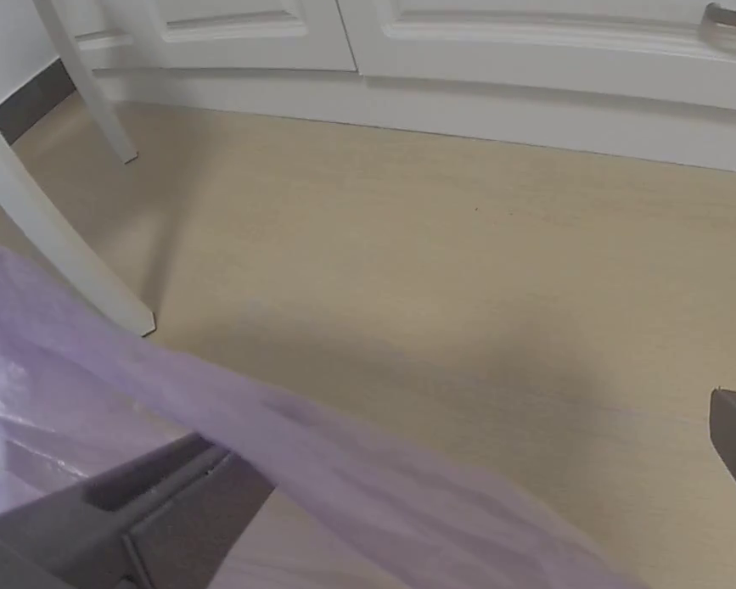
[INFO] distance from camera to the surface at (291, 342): 39 cm
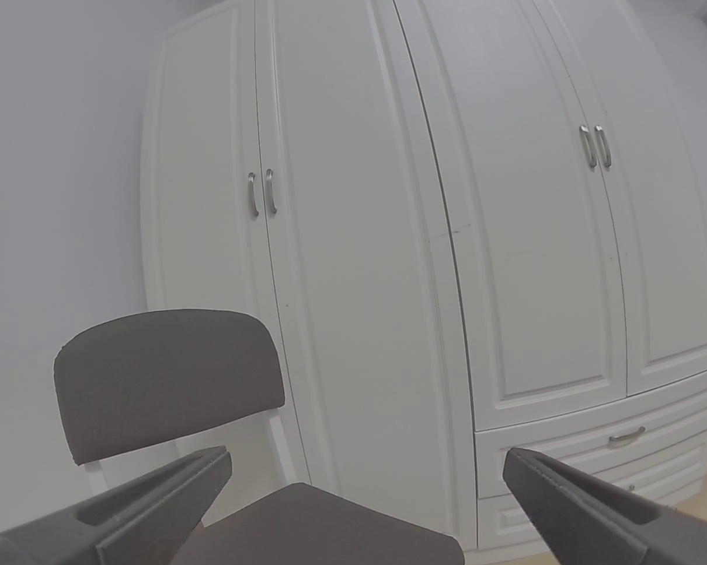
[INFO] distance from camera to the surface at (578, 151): 57 cm
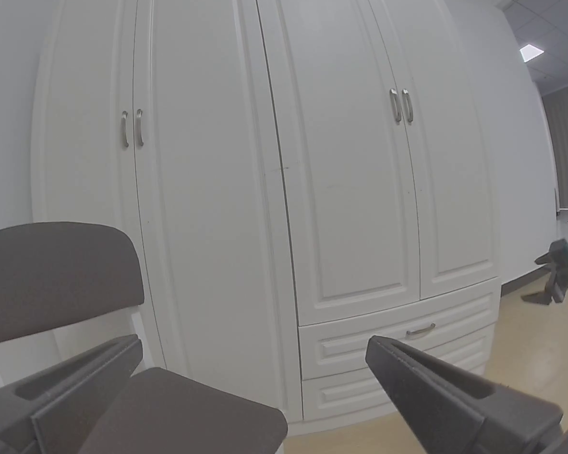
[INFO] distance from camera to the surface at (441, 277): 75 cm
